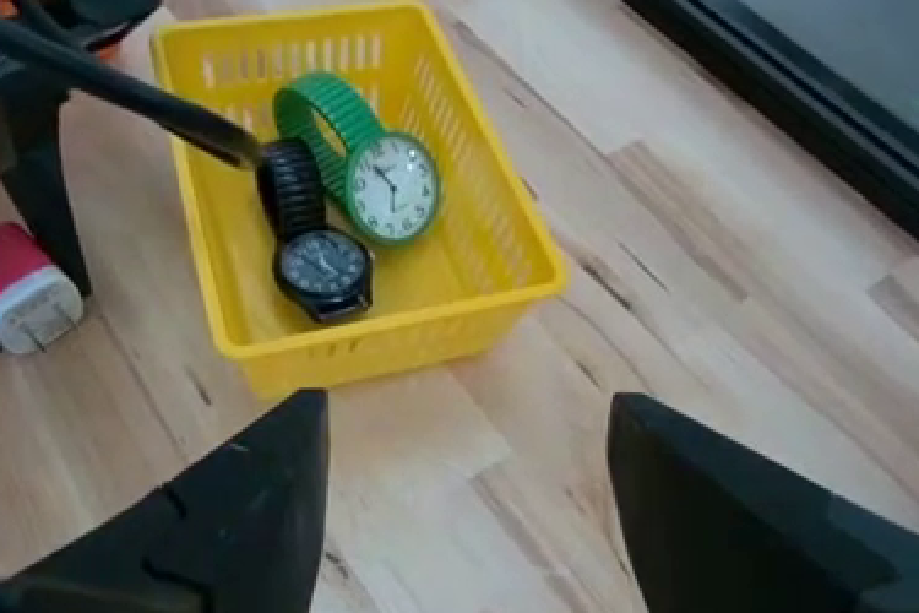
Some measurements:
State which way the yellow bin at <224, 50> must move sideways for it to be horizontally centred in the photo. Right
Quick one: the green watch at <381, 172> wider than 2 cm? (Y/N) Y
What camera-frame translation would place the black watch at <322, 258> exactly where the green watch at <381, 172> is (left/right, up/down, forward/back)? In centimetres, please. 2.2 cm right, 3.3 cm up and 0.7 cm forward
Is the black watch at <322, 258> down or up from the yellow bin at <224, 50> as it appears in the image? Down
